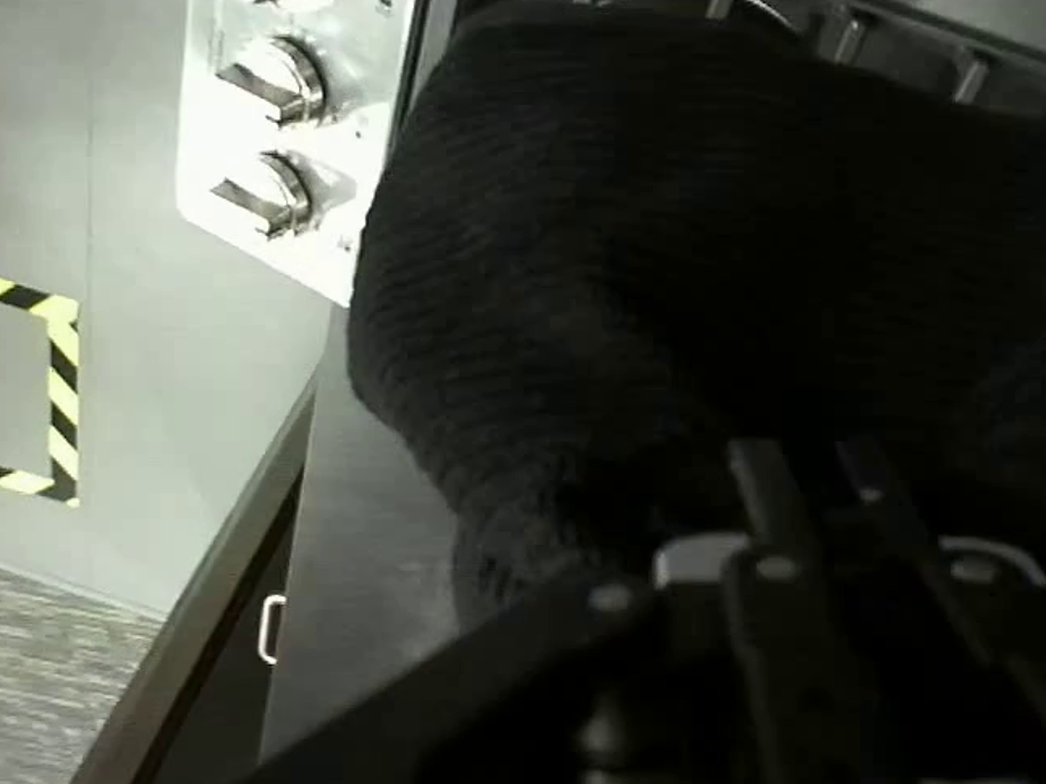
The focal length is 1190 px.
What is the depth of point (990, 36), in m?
0.516
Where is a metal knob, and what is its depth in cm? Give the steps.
Position in the image: (274, 73)
Endpoints: (248, 52), (319, 115)
Span in the image = √((319 - 248)² + (115 - 52)²) = 95 px
Actual span ≈ 4.8 cm
Distance from the camera = focal length · actual span / span in the image = 1190 · 4.8 / 95 = 60.1 cm
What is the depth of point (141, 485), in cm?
220.6
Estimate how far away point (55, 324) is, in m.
2.005
